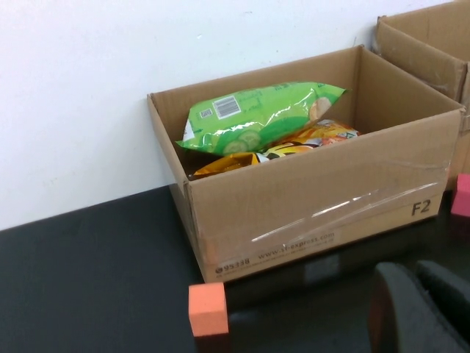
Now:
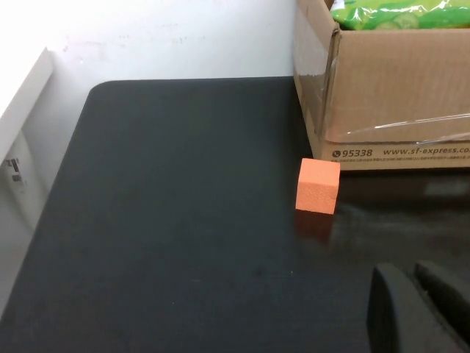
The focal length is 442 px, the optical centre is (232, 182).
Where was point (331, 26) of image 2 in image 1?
[180, 176]
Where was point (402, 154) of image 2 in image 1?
[275, 254]
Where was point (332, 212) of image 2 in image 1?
[227, 331]
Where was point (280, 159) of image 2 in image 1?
[171, 283]
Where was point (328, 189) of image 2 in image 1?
[217, 314]
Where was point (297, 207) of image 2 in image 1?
[195, 335]
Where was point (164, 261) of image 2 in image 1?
out of view
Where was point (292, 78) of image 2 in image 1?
[168, 188]
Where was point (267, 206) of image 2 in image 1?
[167, 342]
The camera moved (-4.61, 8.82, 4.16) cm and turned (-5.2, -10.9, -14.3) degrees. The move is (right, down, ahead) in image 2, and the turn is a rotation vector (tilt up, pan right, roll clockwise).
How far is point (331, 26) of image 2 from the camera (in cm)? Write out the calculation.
In image 1: (180, 176)
Lens distortion: small
With the camera's turn undone = (180, 176) rotated by (5.2, 10.9, 14.3) degrees = (272, 134)
Disparity in y = 134 - 26 = 108 px
Pixels from centre = 134 - 182 = -48 px
Depth = (focal length * move down - pixels from centre * move ahead) / disparity = (442 * 8.82 - (-48) * 4.16) / 108 = (3898.44 - (-199.68)) / 108 = 4098.12 / 108 = 37.9 cm
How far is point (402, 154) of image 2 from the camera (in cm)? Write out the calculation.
In image 1: (275, 254)
Lens distortion: small
With the camera's turn undone = (275, 254) rotated by (5.2, 10.9, 14.3) degrees = (346, 234)
Disparity in y = 234 - 154 = 80 px
Pixels from centre = 234 - 182 = 52 px
Depth = (focal length * move down - pixels from centre * move ahead) / disparity = (442 * 8.82 - 52 * 4.16) / 80 = (3898.44 - 216.32) / 80 = 3682.12 / 80 = 46.0 cm
